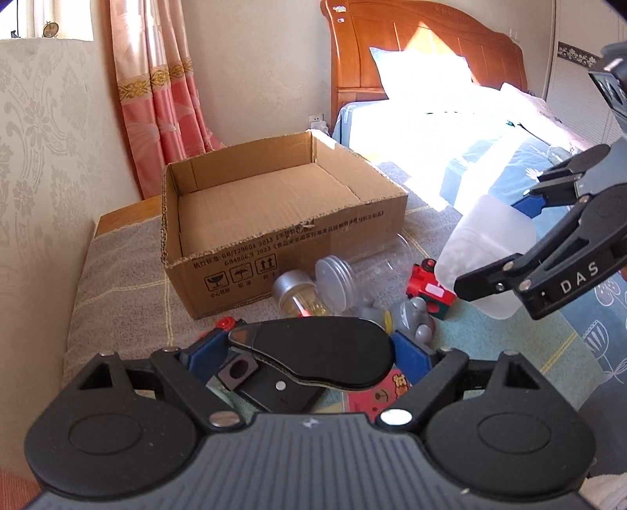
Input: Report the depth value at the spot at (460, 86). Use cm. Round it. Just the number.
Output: 127
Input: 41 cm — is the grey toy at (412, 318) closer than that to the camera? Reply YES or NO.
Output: YES
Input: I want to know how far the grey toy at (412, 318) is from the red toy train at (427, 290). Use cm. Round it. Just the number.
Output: 5
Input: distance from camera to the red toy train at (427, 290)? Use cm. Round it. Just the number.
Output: 26
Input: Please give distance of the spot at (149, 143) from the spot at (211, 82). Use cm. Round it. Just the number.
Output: 63
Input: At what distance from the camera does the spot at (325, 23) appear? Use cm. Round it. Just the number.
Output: 110
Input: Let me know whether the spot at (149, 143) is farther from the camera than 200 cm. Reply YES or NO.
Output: NO
